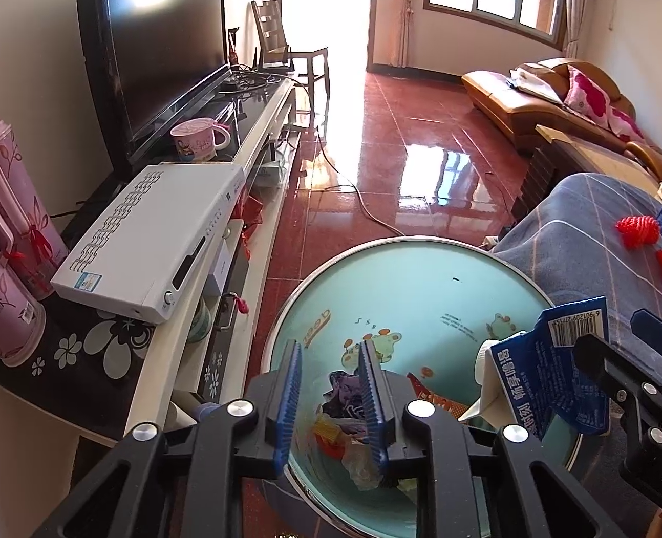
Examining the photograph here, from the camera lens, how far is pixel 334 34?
8.813 ft

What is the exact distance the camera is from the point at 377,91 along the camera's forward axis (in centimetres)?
245.2

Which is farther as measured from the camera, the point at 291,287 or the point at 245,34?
the point at 245,34

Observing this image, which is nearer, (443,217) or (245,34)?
(443,217)

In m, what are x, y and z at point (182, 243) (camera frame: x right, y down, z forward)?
(-0.204, -0.035, 0.399)

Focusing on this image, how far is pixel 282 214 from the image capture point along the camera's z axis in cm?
123.2

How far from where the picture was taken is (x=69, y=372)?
30.3cm

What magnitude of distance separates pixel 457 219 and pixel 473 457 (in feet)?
4.447

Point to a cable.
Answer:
(361,201)

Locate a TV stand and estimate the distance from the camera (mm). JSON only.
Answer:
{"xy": [245, 150], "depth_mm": 690}

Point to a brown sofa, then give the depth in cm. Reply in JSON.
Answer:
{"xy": [548, 100], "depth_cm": 158.7}

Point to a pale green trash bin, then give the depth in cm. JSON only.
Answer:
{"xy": [410, 295], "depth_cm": 28.2}

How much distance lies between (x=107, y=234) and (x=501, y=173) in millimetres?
1872

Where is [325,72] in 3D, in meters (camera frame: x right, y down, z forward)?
(-0.036, -1.484, 2.066)

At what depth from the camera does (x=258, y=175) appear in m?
1.045

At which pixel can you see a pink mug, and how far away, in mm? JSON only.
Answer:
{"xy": [196, 140], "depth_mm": 605}

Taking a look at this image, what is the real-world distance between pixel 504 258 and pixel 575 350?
187 millimetres

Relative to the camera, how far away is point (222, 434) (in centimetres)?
6.4

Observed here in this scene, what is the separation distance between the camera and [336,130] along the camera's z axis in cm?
182.2

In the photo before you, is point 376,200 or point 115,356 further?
point 376,200

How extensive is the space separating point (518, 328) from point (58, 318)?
604mm

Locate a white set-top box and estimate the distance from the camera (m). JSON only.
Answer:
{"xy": [154, 237], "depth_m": 0.406}

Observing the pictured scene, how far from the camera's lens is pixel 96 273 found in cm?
35.6
